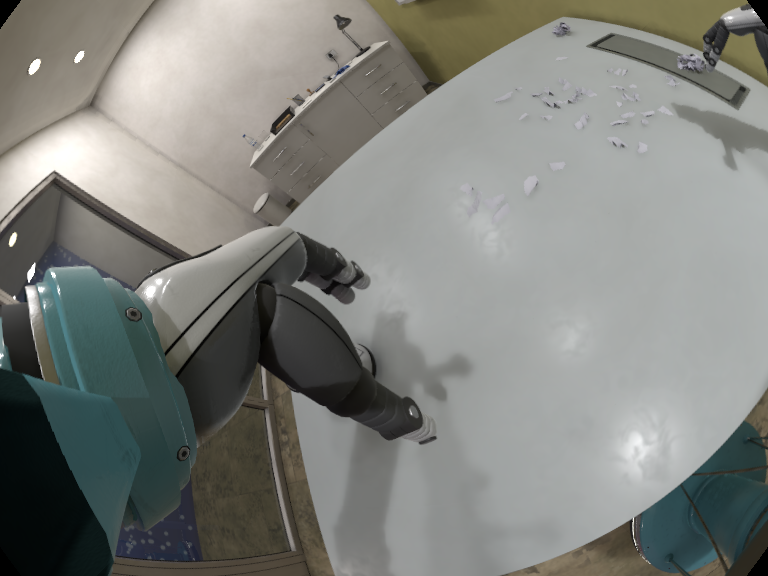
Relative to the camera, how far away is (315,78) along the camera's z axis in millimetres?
2047

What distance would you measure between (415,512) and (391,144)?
783 millimetres

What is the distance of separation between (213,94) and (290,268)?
2910 millimetres

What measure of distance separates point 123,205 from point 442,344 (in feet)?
7.70

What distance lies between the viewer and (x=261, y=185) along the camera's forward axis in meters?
2.67

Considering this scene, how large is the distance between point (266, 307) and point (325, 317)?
0.02m

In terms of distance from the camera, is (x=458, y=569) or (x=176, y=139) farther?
(x=176, y=139)

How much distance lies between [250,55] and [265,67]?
0.20 metres

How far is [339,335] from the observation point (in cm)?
9.2

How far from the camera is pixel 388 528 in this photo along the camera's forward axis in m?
0.28

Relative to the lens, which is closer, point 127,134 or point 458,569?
point 458,569

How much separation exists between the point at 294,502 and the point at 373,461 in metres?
1.45

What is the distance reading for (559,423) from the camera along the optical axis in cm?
23.3

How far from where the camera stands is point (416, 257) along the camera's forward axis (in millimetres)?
458

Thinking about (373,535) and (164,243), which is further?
(164,243)

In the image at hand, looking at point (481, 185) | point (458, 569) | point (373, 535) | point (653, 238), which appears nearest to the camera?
point (458, 569)

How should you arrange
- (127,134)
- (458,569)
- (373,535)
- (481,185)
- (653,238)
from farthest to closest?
(127,134) → (481,185) → (373,535) → (653,238) → (458,569)

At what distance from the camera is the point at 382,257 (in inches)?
19.98

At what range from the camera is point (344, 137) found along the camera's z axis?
2.19 metres

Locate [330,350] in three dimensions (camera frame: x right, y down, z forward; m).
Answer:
(-0.017, 0.020, 0.087)

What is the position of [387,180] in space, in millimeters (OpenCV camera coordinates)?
(8, -247, 610)

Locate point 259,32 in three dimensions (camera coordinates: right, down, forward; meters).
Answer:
(-1.093, -2.244, 1.540)

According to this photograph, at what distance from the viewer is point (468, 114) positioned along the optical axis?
54.4 cm
